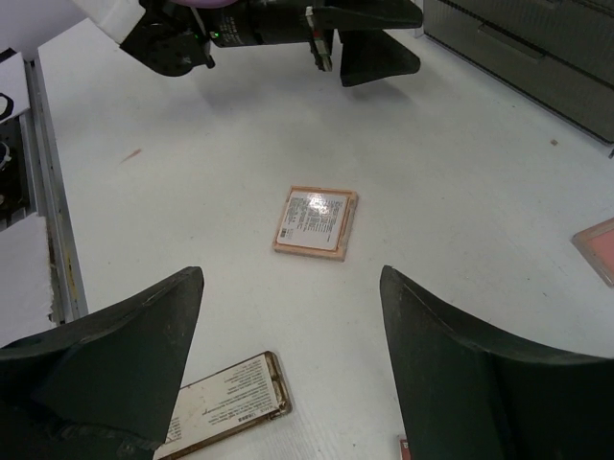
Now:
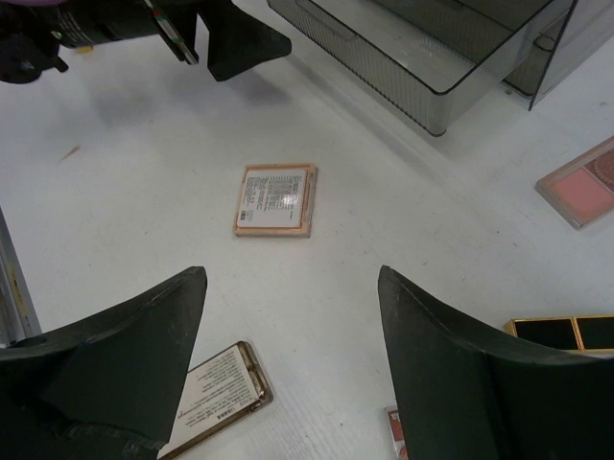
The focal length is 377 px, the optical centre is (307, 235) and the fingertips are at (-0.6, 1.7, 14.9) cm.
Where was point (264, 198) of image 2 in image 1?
[305, 219]
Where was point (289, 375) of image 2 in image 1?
[309, 389]
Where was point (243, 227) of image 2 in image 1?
[282, 244]
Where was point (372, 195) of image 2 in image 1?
[409, 228]
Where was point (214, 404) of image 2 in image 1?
[237, 407]
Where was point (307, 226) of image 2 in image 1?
[342, 250]
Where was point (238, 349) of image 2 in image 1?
[265, 358]
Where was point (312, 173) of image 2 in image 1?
[353, 201]
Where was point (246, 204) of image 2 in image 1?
[287, 222]
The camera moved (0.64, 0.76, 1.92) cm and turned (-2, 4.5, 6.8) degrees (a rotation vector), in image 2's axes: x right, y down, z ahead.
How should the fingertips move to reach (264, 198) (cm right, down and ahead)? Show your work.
In image 1: (305, 219)
Lens distortion: small
Without the rotation = (305, 219) rotated by (2, -4.5, -6.8) degrees = (273, 208)
Disparity in y = 208 - 198 = 10 px
Pixels from centre = 208 - 235 = -27 px
Depth = (focal length * move down - pixels from centre * move ahead) / disparity = (377 * 0.76 - (-27) * 1.92) / 10 = (286.52 - (-51.84)) / 10 = 338.36 / 10 = 33.8 cm
Right of the camera = (x - centre x) * depth / focal length = (264 - 307) * 33.8 / 377 = -3.9 cm
Down from the camera = (y - centre y) * depth / focal length = (198 - 235) * 33.8 / 377 = -3.3 cm
From the fingertips = (right, down, depth) - fingertips = (-3.9, -3.3, 33.8) - (-0.6, 1.7, 14.9) = (-3.3, -5.0, 18.9) cm
If I closed now, would that point be between the fingertips? no
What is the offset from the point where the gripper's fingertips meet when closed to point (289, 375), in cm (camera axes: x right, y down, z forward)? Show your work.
In image 1: (309, 389)
Lens distortion: small
Without the rotation = (309, 389) rotated by (2, -4.5, -6.8) degrees = (297, 374)
Disparity in x = 297 - 289 = 8 px, too small to triangulate
Depth by eye ~ 28.9 cm
Right of the camera = (x - centre x) * depth / focal length = (289 - 307) * 28.9 / 377 = -1.4 cm
Down from the camera = (y - centre y) * depth / focal length = (375 - 235) * 28.9 / 377 = 10.7 cm
From the fingertips = (right, down, depth) - fingertips = (-1.4, 10.7, 28.9) - (-0.6, 1.7, 14.9) = (-0.8, 9.0, 14.0) cm
If I closed now, would that point be between the fingertips? no
